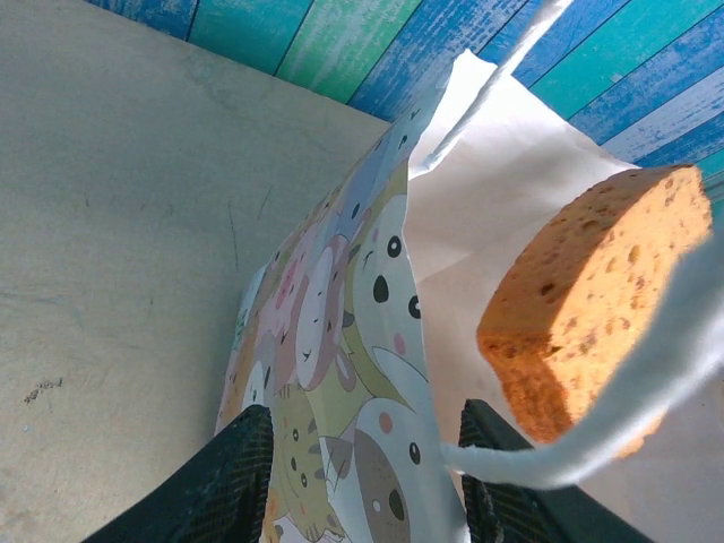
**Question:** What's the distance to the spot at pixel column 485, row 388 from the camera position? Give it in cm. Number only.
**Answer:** 27.1

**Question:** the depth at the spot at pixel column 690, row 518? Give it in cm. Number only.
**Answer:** 16.9

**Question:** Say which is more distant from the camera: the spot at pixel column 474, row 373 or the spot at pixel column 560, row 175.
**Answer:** spot at pixel column 474, row 373

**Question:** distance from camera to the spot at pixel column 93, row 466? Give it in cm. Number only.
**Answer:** 26.9

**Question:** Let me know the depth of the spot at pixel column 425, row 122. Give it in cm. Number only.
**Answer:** 13.4

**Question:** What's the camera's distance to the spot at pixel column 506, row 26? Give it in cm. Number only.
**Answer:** 46.9

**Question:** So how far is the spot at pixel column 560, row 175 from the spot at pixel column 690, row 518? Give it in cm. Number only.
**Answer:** 15.1

